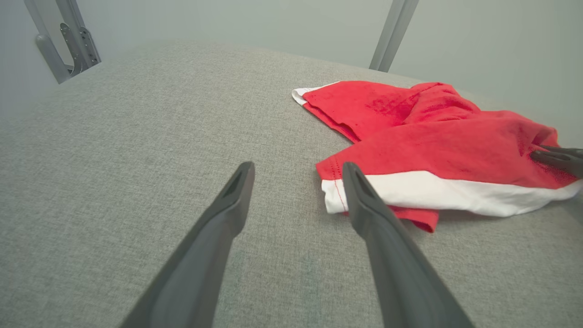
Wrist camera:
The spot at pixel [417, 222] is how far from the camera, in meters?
0.166 meters.

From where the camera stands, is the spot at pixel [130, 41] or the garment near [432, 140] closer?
The garment near [432, 140].

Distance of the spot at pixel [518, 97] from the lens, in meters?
0.722 meters.

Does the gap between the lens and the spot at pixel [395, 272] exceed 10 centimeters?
No.

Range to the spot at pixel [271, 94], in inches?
10.8 inches.

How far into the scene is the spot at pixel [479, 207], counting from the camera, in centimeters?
17.5 centimeters.

